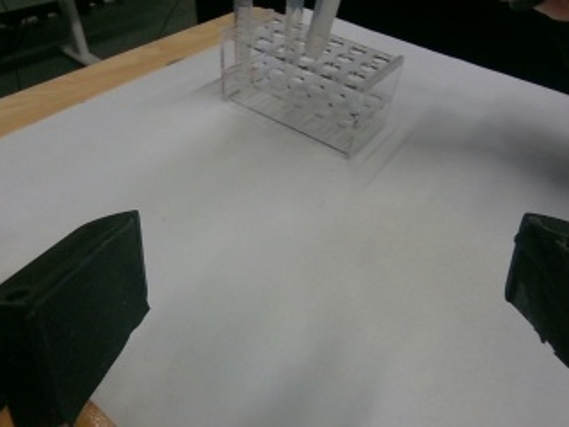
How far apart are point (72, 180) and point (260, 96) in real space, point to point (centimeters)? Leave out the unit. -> 18.6
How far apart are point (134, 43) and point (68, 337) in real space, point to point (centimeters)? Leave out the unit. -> 204.6
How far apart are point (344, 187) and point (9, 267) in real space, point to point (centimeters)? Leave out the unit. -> 24.5
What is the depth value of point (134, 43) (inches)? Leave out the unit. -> 71.4
